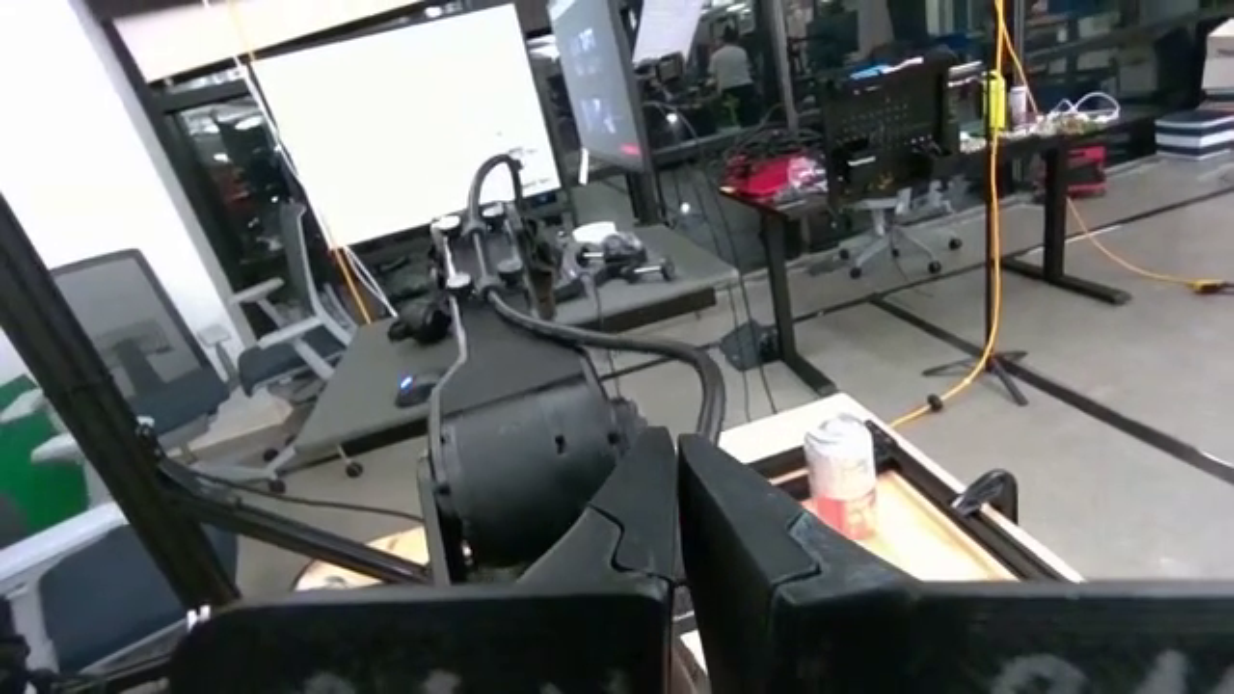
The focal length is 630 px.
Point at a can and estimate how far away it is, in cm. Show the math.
Location: (841, 471)
Endpoints: (810, 482), (875, 474)
Size in pixels = sqrt((875 - 810)^2 + (482 - 474)^2) = 65 px
Actual size: about 6.4 cm
Depth = focal length * actual size / size in pixels = 630 * 6.4 / 65 = 62.0 cm
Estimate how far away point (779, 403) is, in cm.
254.1
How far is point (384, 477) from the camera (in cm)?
266.6
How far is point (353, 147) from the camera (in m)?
2.94
